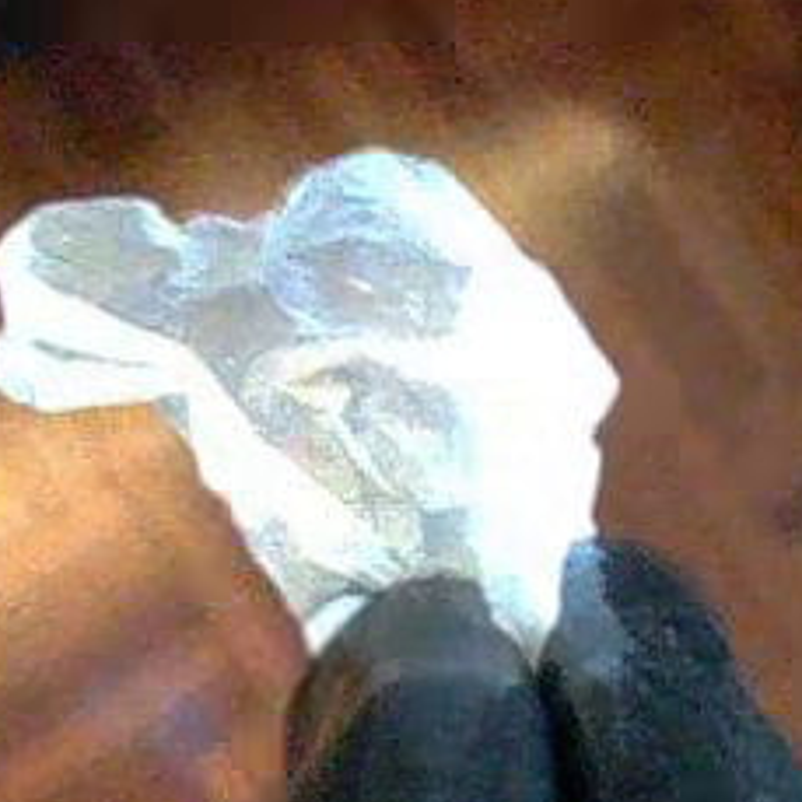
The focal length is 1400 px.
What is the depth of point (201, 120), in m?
0.637
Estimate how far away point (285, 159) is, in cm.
64.0
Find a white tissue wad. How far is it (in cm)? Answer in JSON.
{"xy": [379, 379], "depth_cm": 10.2}
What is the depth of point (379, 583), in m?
0.099
